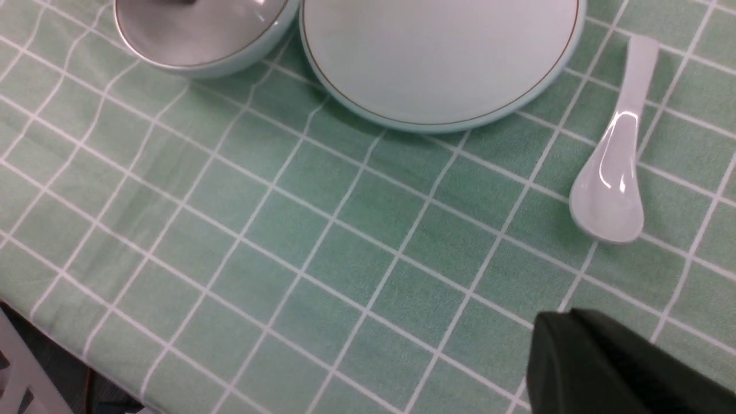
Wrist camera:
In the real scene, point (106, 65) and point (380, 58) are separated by 206 millimeters, point to point.
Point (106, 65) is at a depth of 385 millimeters.
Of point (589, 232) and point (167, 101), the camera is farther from point (167, 101).
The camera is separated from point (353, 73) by 342 millimeters.
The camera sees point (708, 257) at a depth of 293 millimeters.
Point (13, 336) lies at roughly 335 millimeters from the camera.
